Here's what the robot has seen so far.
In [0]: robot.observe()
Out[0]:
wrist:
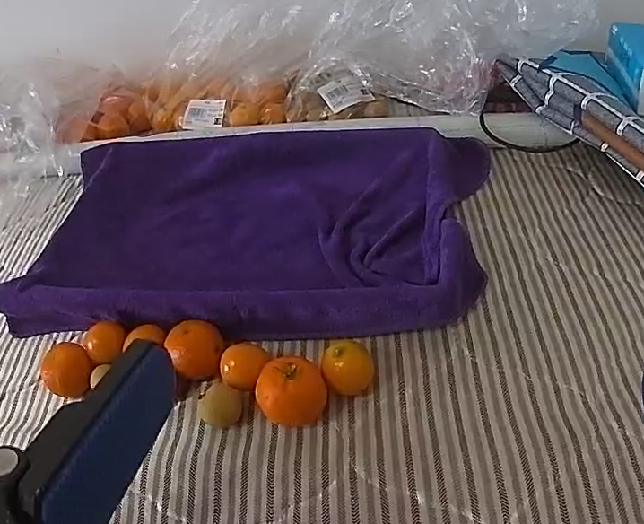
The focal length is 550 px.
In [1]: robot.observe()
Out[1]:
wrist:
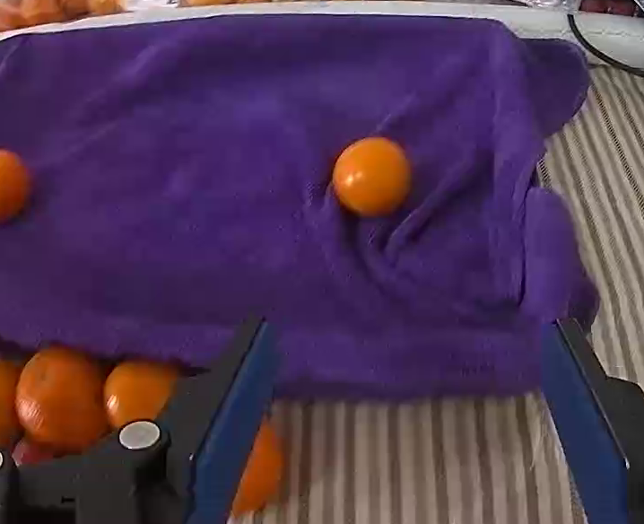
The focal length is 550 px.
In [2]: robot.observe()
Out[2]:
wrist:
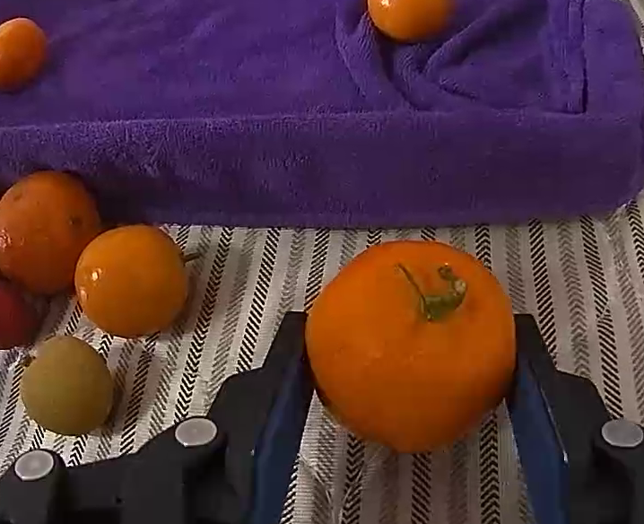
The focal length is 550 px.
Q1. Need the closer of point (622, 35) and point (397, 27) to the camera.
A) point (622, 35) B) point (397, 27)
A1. A

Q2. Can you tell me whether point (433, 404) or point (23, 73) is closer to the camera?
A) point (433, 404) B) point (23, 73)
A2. A

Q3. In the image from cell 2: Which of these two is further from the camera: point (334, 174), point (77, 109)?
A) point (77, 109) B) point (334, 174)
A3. A

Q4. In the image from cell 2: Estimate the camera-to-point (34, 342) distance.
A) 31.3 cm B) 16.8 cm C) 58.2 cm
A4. B

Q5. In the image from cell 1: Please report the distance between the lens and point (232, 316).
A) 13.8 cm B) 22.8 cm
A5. B

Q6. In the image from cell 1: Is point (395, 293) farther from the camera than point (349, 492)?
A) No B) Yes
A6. B

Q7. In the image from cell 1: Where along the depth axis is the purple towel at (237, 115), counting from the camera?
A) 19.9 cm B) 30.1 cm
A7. B

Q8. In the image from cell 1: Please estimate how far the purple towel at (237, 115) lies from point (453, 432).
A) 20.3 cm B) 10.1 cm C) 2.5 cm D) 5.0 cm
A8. A

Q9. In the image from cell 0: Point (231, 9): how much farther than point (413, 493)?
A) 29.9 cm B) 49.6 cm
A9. A

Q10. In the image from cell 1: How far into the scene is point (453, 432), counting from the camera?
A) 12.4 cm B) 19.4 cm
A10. B

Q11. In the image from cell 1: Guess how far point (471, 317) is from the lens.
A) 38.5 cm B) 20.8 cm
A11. B

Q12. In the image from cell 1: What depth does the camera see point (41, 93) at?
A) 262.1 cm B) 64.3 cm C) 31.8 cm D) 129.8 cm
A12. C

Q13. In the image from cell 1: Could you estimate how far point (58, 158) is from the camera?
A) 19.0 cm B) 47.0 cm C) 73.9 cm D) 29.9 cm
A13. D

